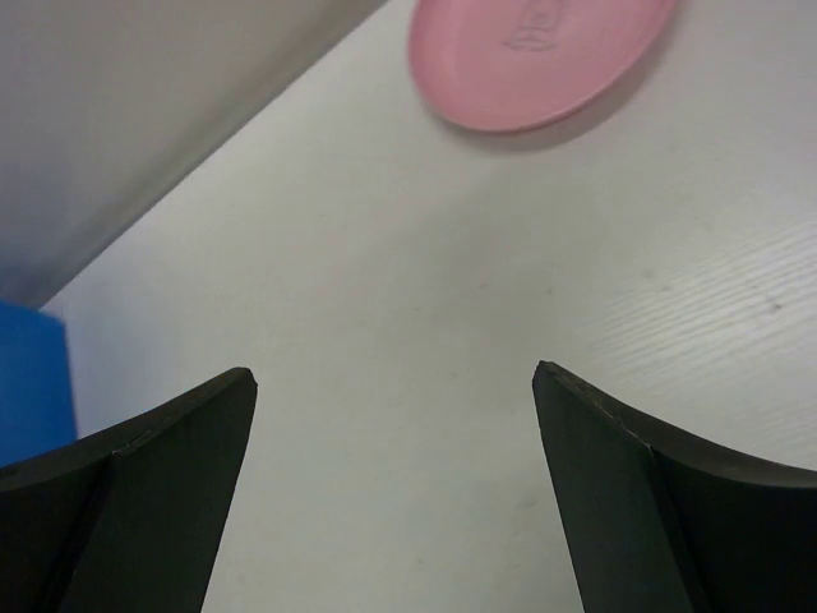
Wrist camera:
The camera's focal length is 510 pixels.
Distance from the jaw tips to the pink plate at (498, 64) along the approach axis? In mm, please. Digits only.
304

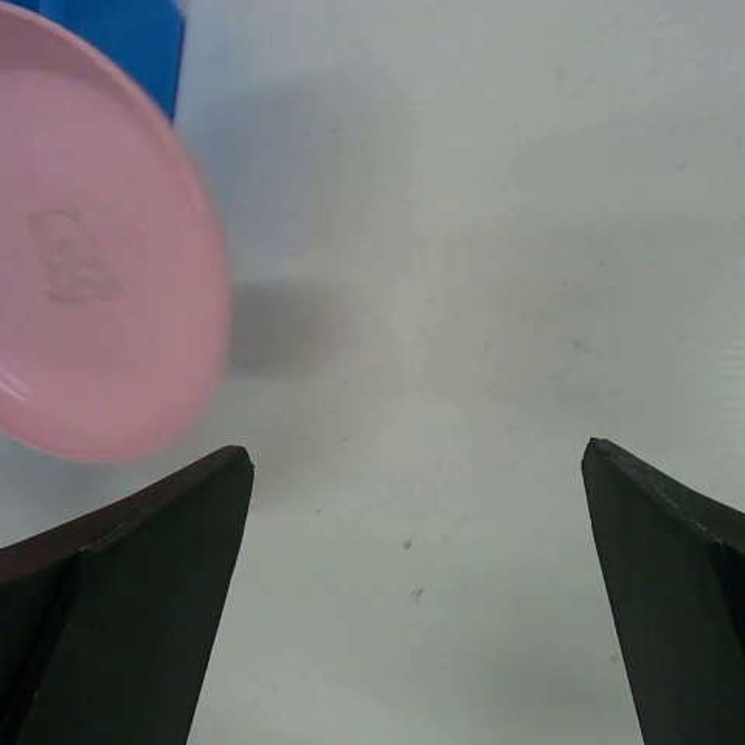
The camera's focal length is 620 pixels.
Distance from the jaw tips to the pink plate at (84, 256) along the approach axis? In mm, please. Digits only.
138

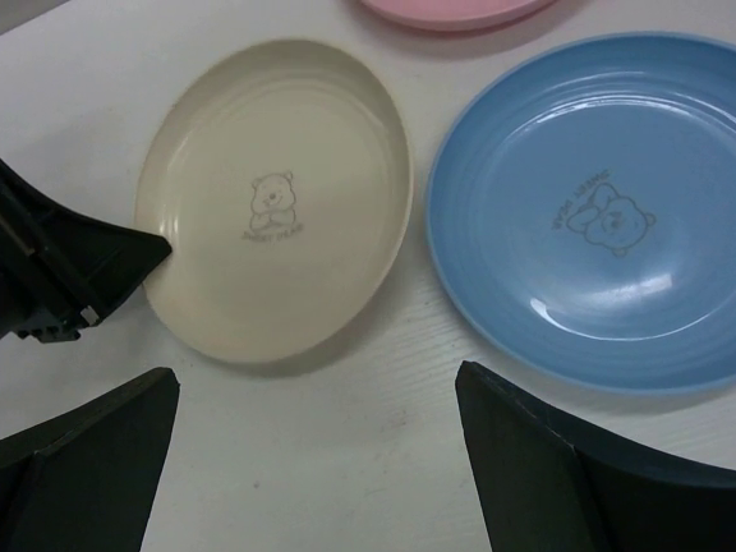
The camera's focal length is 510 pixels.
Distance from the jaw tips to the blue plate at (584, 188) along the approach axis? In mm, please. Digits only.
152

